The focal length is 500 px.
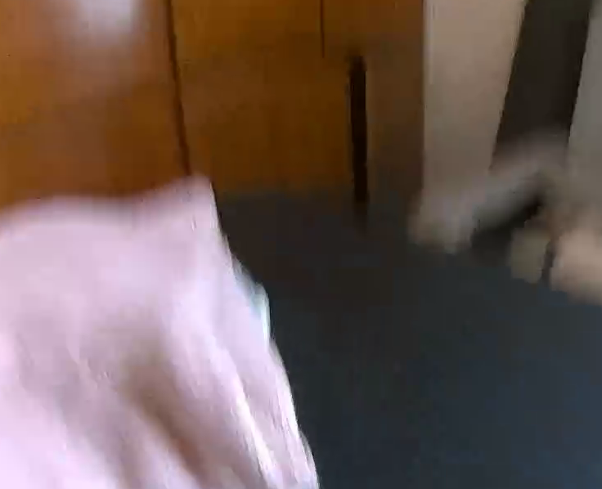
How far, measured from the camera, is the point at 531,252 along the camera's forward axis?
2.262 ft

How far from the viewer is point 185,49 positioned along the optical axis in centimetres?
85.5

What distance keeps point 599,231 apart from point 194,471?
700 mm

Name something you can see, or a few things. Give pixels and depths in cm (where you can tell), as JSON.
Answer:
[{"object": "sweater", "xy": [76, 373]}, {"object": "table", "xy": [501, 479], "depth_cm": 25.1}]

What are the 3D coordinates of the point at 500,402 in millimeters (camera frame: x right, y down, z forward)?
(135, 106, 308)

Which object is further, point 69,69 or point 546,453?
point 69,69

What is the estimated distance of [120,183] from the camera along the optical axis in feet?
2.76

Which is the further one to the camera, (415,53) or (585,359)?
(415,53)

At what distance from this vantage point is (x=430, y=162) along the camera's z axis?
1415mm

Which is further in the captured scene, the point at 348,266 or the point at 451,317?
the point at 348,266

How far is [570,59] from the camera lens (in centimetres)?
89.3

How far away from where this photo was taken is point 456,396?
32.1 cm

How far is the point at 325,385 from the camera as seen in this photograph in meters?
0.35

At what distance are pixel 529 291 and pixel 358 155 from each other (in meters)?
0.79

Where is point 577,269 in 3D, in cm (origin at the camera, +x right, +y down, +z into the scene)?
(38.5, 2.4, 63.0)

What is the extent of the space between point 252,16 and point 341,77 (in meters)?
0.27

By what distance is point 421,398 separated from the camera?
0.32 m

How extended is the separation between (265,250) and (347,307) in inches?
6.41
